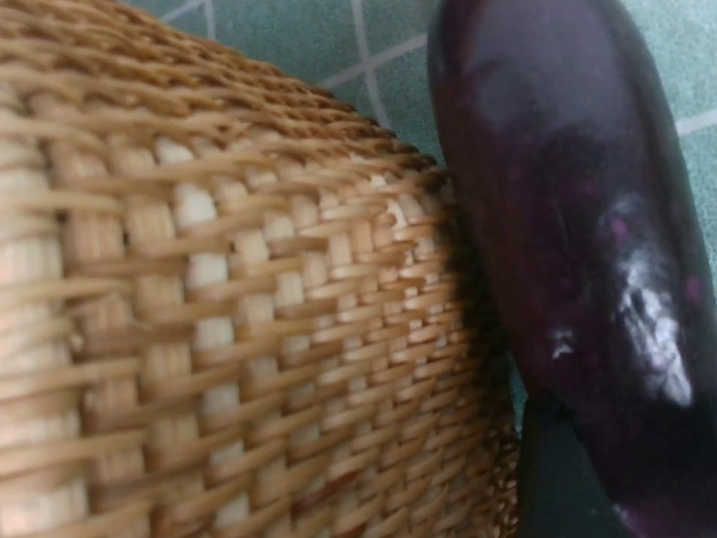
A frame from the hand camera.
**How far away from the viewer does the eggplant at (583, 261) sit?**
About 10.2 centimeters

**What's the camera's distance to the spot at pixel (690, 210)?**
About 10.6 centimeters

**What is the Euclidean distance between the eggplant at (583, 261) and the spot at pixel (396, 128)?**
About 8.3 centimeters

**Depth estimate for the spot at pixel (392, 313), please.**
About 11.5 centimeters

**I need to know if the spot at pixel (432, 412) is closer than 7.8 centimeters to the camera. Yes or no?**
No

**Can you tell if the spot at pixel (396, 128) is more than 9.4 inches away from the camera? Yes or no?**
No

